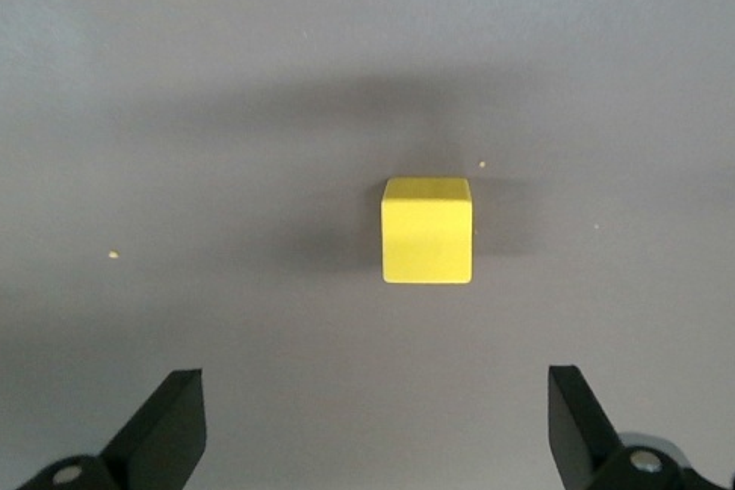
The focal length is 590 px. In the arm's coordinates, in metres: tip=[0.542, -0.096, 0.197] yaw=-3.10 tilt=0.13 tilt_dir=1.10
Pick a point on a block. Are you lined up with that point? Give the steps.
Block: pixel (427, 230)
Where the gripper would land: (410, 207)
Gap right in the image ≈ 0.008 m
Gap up in the image ≈ -0.013 m
Image right, in the arm's axes = (cos(yaw), sin(yaw)) = (cos(-3.10), sin(-3.10)) = (-0.999, -0.042)
Image up, in the arm's axes = (-sin(yaw), cos(yaw)) = (0.042, -0.999)
Move = gap right × image right + gap up × image up = 0.008 × (-0.999, -0.042) + (-0.013) × (0.042, -0.999) = (-0.009, 0.013) m
New position = tip + move = (0.542, -0.096) + (-0.009, 0.013) = (0.533, -0.083) m
Distance to move = √((-0.009)² + 0.013²) = 0.016 m
Lined up (within 0.02 m)? 0.016 < 0.02, so yes
